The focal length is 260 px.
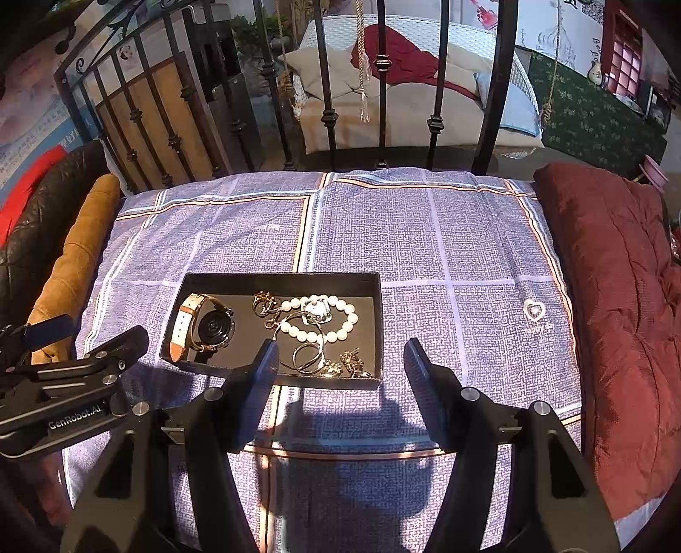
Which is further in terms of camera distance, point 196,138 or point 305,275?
point 196,138

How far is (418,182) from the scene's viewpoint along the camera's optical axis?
350mm

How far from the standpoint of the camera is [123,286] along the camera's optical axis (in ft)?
0.921

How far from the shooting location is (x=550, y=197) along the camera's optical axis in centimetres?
27.9

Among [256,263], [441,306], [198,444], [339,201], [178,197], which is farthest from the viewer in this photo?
[178,197]

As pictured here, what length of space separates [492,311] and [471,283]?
3.8 cm

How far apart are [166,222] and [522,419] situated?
46.3 centimetres

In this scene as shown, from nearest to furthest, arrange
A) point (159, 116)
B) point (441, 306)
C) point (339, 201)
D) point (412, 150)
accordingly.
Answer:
point (441, 306) → point (339, 201) → point (159, 116) → point (412, 150)

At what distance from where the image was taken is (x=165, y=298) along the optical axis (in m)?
0.268

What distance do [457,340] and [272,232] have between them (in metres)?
0.240

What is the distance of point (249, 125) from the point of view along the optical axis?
1.088m

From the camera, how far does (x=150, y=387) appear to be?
20.6 centimetres

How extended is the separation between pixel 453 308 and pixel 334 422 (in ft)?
0.506

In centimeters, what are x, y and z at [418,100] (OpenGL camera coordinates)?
(33.5, 73.9, -89.3)

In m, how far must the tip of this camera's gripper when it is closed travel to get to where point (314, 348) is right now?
0.112

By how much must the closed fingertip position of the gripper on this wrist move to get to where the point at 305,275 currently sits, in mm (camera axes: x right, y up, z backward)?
(-32, 36, -103)

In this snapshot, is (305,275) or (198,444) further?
(305,275)

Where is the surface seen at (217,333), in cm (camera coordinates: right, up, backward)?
(-12.3, -6.0, -23.9)

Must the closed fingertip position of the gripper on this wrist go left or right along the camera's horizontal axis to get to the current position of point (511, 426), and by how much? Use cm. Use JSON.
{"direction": "right", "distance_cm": 5.4}

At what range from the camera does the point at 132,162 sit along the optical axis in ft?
2.060

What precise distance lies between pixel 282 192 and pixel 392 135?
74.5 centimetres

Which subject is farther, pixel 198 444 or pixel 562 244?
pixel 562 244

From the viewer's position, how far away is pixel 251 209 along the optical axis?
0.340 meters

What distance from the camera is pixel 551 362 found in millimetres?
187

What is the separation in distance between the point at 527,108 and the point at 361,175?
1065mm

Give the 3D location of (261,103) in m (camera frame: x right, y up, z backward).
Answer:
(-0.542, 1.190, -1.482)

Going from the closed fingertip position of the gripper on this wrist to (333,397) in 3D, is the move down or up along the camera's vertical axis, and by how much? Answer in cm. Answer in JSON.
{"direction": "down", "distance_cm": 7.0}
